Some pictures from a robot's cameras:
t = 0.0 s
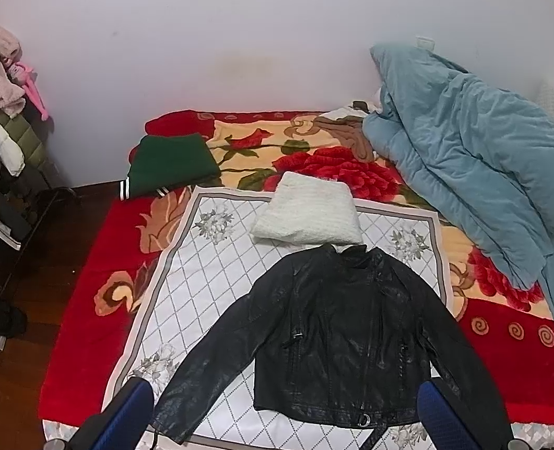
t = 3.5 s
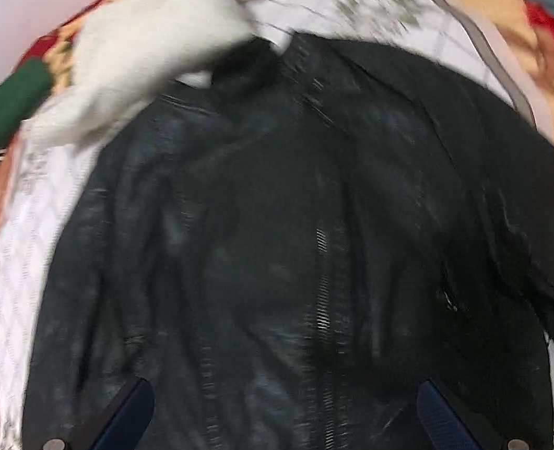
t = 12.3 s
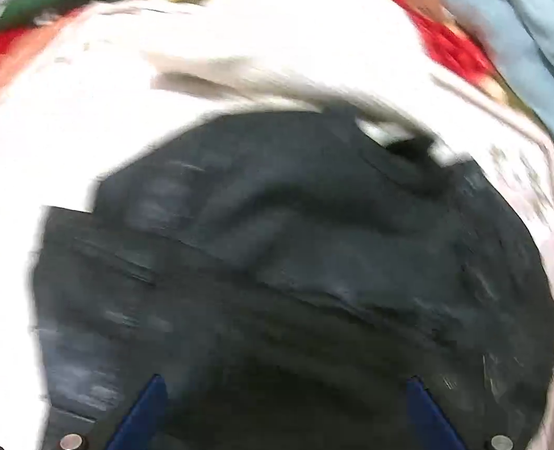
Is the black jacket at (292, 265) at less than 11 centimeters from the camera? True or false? False.
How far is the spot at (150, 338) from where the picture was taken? About 21 centimeters.
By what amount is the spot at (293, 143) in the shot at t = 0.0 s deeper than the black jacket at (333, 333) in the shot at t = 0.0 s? About 59 centimeters.
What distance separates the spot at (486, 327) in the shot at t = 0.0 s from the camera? About 72 centimeters.
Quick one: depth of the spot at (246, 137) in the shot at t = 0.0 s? About 137 centimeters.
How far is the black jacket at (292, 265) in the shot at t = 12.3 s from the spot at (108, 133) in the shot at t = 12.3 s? About 24 centimeters.
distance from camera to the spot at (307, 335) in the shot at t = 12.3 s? About 22 centimeters.
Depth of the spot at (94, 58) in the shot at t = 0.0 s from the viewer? About 130 centimeters.
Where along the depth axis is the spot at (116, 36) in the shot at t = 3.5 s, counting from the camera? About 38 centimeters.
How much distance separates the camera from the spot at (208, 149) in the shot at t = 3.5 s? About 33 centimeters.
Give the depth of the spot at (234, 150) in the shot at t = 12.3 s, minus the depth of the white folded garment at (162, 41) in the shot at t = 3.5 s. -6 centimeters.
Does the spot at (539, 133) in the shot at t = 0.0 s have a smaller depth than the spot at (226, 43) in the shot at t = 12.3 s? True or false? False.
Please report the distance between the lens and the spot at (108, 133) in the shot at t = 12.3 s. About 31 centimeters.
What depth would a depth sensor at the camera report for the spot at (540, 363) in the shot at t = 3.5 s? About 17 centimeters.
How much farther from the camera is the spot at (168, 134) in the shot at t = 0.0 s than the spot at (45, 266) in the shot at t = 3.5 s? 107 centimeters.
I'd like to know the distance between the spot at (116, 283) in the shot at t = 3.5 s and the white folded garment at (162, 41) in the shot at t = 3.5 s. About 30 centimeters.
